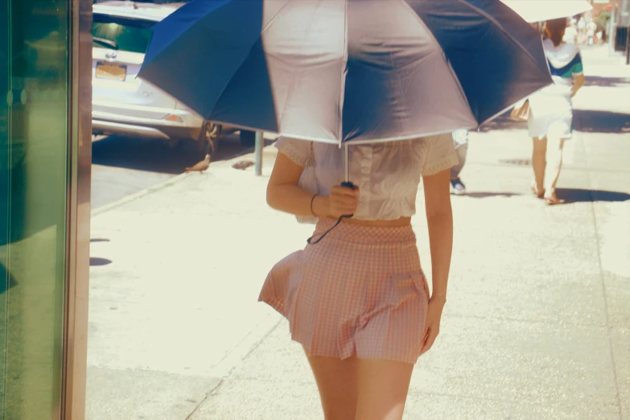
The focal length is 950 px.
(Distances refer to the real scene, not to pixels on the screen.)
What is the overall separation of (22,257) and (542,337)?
348cm

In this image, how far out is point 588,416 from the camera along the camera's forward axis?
14.5 ft

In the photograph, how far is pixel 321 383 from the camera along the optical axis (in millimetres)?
3025

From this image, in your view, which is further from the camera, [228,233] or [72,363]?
[228,233]

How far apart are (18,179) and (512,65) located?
1533mm

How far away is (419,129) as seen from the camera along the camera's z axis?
2.49 metres

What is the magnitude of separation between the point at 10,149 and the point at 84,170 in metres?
0.27

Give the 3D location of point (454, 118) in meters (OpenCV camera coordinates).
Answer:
(0.37, -0.24, 2.52)

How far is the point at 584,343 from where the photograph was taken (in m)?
5.46

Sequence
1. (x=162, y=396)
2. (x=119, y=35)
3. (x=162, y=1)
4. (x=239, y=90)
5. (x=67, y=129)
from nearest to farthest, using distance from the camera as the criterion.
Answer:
(x=239, y=90)
(x=67, y=129)
(x=162, y=396)
(x=119, y=35)
(x=162, y=1)

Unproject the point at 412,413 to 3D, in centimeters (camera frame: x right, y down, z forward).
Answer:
(46, 95, 443)

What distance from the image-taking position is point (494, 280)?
6734mm

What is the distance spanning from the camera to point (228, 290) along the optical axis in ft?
20.7

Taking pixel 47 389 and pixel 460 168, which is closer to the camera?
pixel 47 389

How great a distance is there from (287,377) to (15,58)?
8.20 feet

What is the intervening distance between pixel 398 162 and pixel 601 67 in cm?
3726

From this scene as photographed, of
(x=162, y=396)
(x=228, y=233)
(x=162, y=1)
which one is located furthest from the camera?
(x=162, y=1)

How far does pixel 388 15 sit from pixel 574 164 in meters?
10.4

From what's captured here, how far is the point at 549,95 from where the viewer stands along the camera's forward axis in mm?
9430

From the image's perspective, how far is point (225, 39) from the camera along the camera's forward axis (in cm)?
260

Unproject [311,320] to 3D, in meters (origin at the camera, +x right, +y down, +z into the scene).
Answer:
(-0.01, 0.34, 2.93)

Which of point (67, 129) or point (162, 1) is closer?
point (67, 129)

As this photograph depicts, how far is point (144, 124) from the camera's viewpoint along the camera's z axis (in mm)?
11156
